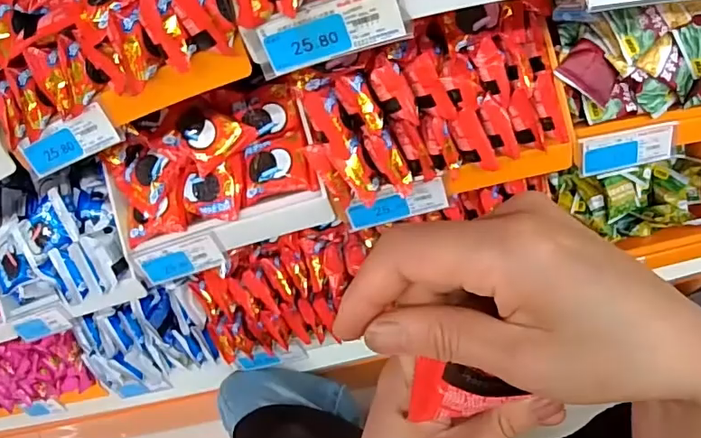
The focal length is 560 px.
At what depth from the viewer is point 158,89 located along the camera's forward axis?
0.37 metres

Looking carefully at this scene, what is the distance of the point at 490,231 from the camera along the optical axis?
16.6cm

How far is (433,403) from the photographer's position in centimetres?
21.7

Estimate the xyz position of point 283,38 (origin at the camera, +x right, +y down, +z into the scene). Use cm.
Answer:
(-4.6, -11.7, 34.7)

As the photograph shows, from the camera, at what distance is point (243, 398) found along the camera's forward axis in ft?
2.17

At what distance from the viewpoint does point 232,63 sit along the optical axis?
0.36 m

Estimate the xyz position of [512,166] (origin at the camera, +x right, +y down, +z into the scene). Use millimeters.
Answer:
(135, -45, 454)

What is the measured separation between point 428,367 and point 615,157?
0.34 m

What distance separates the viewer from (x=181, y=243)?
51.2cm

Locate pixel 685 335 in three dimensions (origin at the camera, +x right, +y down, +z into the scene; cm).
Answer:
(11.3, 3.8, 16.0)

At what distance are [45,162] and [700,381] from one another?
45.2cm

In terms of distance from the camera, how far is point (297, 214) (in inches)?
19.70

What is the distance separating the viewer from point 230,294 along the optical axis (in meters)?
0.64

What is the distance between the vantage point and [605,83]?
445mm
